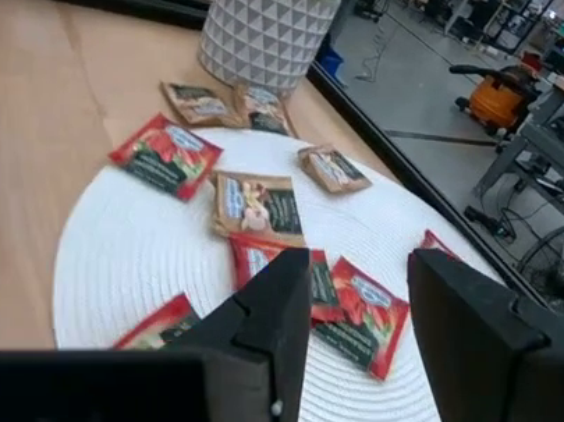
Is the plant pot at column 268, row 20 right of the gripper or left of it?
Should be left.

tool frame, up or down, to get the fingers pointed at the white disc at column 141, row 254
Move down.

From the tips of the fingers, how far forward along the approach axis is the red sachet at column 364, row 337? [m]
0.143 m ahead.

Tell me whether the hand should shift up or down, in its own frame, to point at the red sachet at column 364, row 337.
It's down.

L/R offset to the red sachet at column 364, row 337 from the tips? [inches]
Close to 0.9 in right.

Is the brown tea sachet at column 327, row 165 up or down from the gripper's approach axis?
Move down.

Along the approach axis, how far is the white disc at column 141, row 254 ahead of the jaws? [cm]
The white disc at column 141, row 254 is 14.3 cm ahead.

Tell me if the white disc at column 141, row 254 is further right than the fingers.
no

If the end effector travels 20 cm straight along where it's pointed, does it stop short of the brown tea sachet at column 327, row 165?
yes

